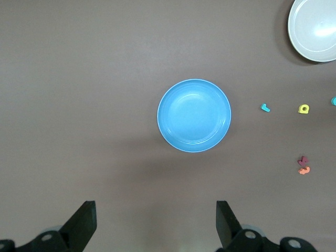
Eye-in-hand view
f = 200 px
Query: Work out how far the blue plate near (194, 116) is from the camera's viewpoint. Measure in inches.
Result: 22.0
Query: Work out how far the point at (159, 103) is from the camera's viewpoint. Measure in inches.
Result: 20.9
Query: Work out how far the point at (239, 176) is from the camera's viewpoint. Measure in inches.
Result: 23.6
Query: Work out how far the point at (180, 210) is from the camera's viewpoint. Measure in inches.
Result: 24.3
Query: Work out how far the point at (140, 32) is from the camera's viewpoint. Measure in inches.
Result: 20.6
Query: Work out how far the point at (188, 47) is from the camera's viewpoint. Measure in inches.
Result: 20.9
